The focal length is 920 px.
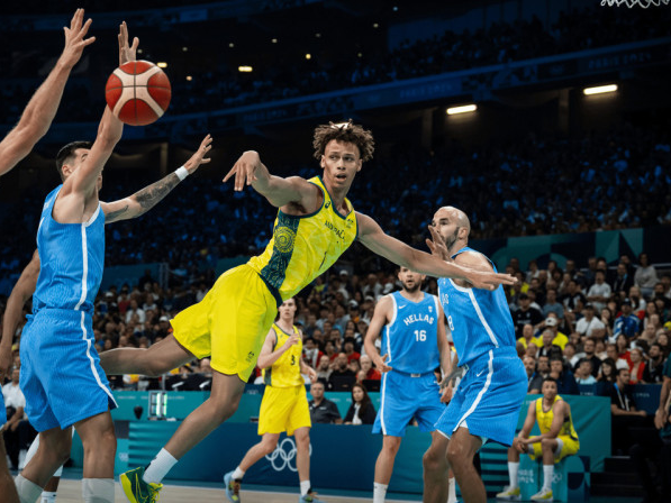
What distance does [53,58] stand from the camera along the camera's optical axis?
4142 cm

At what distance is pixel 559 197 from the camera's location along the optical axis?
24.3 meters

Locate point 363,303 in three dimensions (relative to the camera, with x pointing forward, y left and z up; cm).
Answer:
(1909, -58, -108)

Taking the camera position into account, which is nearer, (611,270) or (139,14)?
(611,270)

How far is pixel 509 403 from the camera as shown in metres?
7.05

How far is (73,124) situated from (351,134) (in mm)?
32022

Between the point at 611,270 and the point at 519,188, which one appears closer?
the point at 611,270

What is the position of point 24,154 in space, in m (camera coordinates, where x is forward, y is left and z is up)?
(4.80, 1.63, 0.51)

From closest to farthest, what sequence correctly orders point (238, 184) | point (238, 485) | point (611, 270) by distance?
1. point (238, 184)
2. point (238, 485)
3. point (611, 270)

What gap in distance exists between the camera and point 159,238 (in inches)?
1303

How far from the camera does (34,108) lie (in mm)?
4825

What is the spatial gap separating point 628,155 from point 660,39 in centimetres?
339

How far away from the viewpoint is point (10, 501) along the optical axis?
15.6 ft

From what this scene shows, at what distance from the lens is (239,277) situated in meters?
6.49

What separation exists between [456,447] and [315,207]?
6.79 ft

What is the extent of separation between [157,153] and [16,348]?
22.0 meters

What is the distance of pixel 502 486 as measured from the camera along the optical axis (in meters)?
13.0

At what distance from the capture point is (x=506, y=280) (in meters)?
6.42

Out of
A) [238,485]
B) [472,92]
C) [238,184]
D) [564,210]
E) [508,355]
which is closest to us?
[238,184]

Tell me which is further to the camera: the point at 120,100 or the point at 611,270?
the point at 611,270

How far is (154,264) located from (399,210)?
24.6ft

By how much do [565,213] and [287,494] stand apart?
510 inches

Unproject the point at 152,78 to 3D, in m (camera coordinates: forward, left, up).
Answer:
(6.25, 1.25, 1.18)
